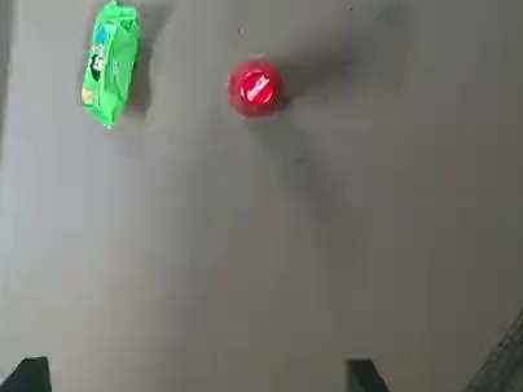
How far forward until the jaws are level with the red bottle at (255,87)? about 234 mm
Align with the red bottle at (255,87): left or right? right
